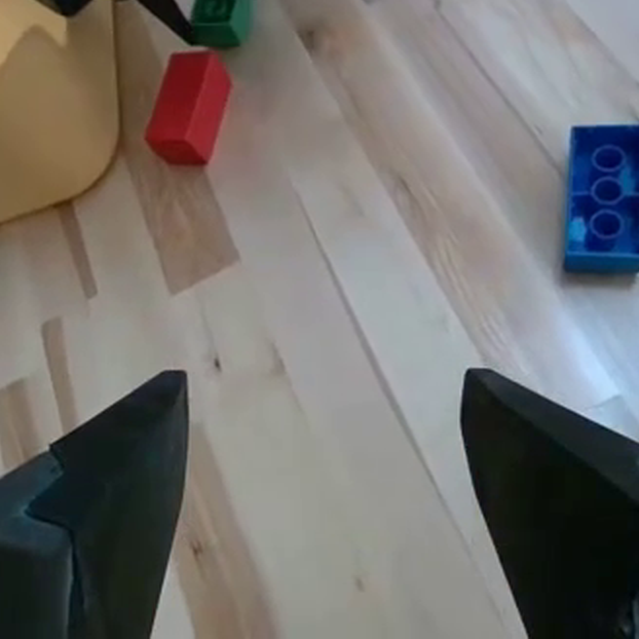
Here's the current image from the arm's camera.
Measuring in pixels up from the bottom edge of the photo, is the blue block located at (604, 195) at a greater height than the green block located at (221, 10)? no
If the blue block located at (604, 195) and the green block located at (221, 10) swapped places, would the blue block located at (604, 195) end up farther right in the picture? no
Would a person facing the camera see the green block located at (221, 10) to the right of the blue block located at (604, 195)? yes
